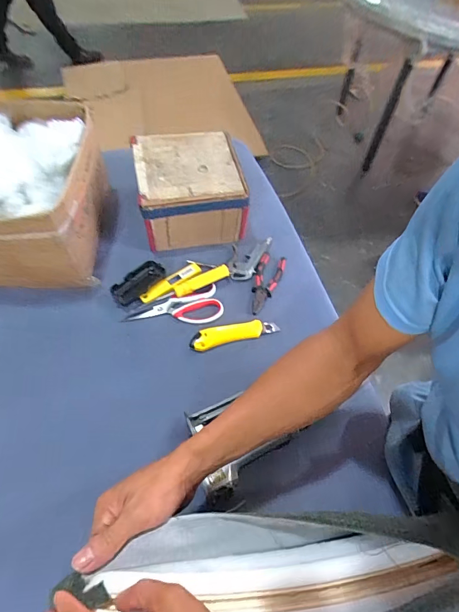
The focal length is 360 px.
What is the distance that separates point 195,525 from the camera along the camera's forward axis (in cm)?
34.2

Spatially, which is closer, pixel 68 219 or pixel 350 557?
pixel 350 557

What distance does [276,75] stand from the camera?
7.081 ft

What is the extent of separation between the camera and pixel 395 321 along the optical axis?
31.7 centimetres

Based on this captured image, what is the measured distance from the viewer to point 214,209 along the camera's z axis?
0.710m

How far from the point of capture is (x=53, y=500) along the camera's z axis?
545 millimetres

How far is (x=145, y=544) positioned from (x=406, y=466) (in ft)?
1.242

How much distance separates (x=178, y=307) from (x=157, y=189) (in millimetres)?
229

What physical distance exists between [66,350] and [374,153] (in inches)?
82.81

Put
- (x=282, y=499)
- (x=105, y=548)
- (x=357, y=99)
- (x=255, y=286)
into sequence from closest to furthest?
(x=105, y=548) < (x=282, y=499) < (x=255, y=286) < (x=357, y=99)

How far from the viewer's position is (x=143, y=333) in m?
0.661

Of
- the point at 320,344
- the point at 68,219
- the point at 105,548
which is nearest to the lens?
the point at 105,548

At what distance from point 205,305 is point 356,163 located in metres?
1.821

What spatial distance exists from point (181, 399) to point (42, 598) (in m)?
0.323

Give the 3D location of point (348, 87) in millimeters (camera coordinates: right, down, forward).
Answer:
(733, -1348, 2209)

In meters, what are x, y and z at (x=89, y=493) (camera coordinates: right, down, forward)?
(-0.220, 0.294, 0.564)

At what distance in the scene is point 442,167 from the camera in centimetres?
229.5

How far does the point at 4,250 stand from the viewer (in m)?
0.603

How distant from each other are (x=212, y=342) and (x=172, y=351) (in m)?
0.073

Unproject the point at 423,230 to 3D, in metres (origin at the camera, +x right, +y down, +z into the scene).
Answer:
(0.150, -0.058, 0.277)

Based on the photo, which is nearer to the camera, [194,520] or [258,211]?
[194,520]

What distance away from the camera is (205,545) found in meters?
0.337

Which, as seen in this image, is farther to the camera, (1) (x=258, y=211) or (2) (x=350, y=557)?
(1) (x=258, y=211)
